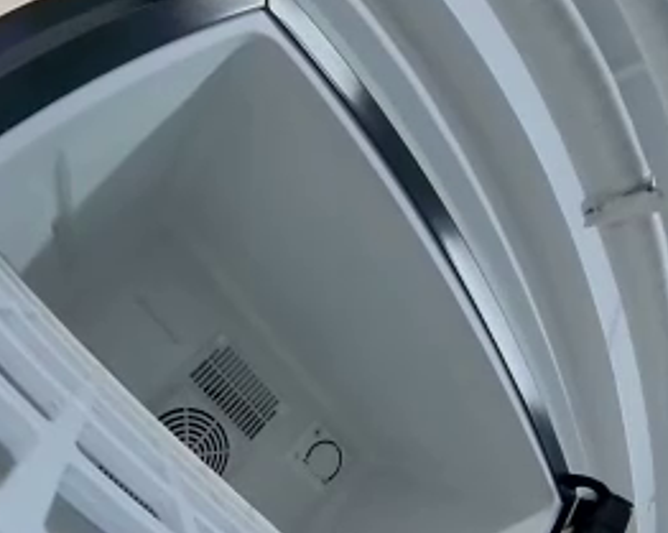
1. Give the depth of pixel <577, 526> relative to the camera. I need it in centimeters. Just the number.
23.4
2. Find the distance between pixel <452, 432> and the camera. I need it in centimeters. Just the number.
26.7
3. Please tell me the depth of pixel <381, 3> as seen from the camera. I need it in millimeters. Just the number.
885
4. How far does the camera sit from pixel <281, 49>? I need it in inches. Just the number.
6.6
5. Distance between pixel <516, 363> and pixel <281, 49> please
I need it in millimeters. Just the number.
210
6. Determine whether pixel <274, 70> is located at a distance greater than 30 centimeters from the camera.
no
